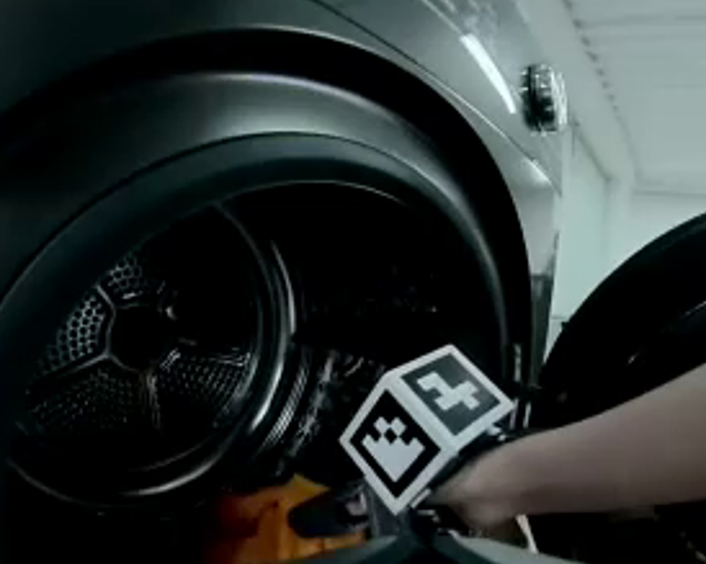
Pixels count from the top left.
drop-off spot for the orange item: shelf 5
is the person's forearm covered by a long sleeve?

no, it's bare

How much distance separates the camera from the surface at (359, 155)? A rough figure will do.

17cm

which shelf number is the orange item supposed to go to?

it should go to shelf 5.

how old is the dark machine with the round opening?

i can't tell its age from the photo.

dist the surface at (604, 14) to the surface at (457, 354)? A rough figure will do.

304cm

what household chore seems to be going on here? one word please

laundry

